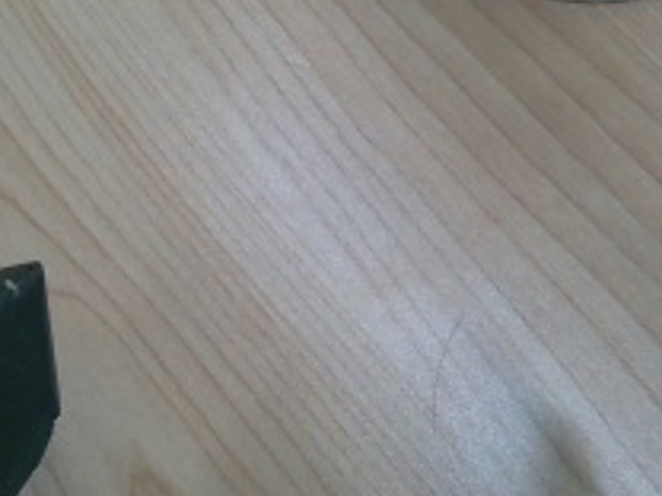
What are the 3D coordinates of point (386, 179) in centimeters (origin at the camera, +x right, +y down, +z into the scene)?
(1.2, -1.5, 14.8)

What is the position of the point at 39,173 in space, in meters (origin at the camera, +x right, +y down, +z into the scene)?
(-0.063, -0.016, 0.149)

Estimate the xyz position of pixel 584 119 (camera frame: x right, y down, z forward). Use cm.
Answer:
(5.7, -2.9, 15.6)

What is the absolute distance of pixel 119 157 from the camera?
0.151m

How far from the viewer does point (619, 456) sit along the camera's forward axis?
0.123 meters

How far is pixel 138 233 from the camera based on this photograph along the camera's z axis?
0.142m

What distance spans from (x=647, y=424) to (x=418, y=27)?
0.335 feet

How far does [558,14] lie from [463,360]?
9.3 centimetres

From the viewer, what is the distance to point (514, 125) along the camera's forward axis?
0.155 meters

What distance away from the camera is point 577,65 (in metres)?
0.163

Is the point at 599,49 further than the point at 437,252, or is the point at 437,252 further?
the point at 599,49

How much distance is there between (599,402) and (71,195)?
0.372 ft

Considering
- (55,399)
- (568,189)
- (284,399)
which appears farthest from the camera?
(568,189)

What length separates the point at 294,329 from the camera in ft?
0.437

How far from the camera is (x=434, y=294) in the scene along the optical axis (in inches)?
5.38

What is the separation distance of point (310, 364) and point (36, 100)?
0.294ft

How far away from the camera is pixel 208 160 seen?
0.150 meters

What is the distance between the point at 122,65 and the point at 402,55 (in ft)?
0.218

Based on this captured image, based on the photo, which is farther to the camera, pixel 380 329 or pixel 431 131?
pixel 431 131

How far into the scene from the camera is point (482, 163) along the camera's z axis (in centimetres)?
15.1

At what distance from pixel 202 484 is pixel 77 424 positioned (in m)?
0.026

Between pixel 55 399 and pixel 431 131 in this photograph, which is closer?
pixel 55 399

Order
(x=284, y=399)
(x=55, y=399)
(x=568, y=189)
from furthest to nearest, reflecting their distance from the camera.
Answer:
(x=568, y=189) > (x=284, y=399) > (x=55, y=399)
